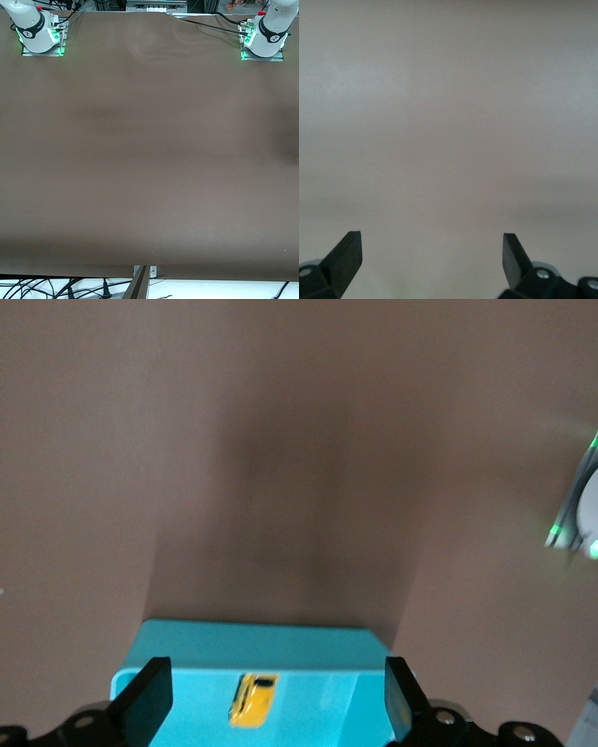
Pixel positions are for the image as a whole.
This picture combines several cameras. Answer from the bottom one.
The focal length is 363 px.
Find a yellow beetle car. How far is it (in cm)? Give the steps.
Position in the image: (253, 699)
Edge pixels: (237, 694), (271, 706)
Size in pixels = √((271 - 237)² + (706 - 694)²) = 36 px
Physical size ≈ 4.8 cm
Depth = focal length · physical size / size in pixels = 363 · 4.8 / 36 = 48.4 cm
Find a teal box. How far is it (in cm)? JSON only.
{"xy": [261, 640], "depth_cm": 41.8}
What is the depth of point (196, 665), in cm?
34.7
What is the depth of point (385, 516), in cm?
45.8
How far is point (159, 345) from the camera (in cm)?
34.0
